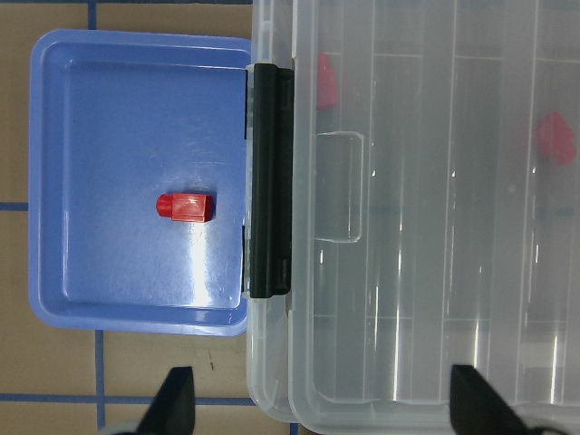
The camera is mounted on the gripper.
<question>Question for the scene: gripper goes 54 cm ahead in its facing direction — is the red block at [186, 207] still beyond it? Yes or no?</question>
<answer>no</answer>
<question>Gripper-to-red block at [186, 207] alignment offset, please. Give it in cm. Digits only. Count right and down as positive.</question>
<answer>[-13, -4]</answer>
